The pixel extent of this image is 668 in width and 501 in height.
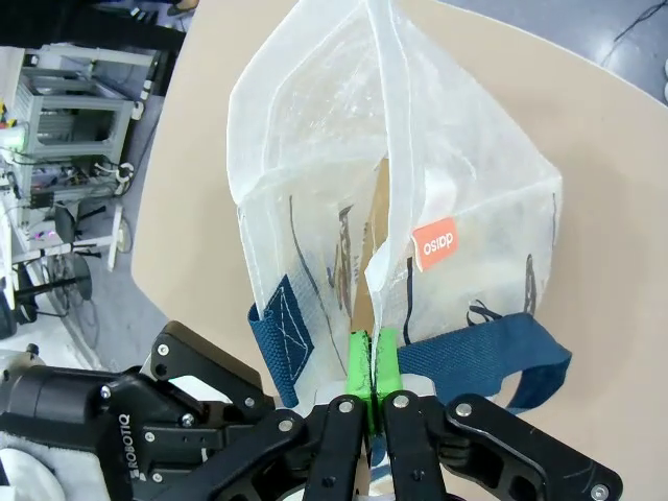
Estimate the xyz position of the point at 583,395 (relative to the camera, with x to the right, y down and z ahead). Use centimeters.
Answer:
(27.3, 15.0, 33.8)

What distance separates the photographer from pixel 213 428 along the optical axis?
0.164 m

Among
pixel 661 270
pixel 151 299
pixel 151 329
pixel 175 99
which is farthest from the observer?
pixel 151 329

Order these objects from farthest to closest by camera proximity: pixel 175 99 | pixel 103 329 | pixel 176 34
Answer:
pixel 103 329, pixel 176 34, pixel 175 99

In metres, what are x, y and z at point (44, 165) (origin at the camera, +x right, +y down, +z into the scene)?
(-1.649, -0.528, 1.669)

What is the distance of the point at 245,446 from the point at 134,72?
253.2 centimetres

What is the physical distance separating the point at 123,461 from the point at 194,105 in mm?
530

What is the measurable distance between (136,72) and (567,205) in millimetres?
2431

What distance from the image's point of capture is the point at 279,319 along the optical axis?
0.163 metres

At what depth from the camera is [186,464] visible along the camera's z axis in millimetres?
162

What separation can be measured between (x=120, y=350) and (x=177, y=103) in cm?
253.0

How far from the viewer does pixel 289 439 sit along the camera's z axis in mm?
89

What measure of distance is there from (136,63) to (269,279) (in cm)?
220.6

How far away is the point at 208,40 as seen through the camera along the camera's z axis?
0.506 meters

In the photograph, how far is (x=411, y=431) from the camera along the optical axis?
0.087 meters

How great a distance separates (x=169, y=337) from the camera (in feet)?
0.509

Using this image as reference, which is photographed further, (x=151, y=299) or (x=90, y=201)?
(x=90, y=201)

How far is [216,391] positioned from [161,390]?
0.027 m

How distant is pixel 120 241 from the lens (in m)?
2.212

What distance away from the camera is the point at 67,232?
2186mm

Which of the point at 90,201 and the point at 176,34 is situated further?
the point at 90,201

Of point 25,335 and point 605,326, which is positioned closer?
point 605,326

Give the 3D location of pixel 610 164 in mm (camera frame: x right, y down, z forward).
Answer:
(269, -92, 297)
